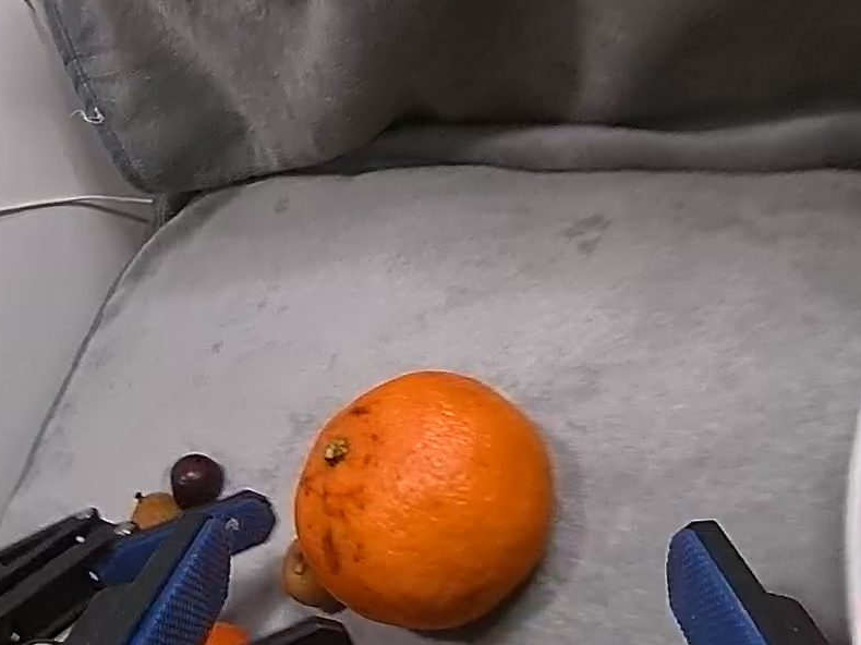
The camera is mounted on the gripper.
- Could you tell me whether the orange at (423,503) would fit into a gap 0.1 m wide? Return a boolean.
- True
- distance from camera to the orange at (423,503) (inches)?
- 6.0 in
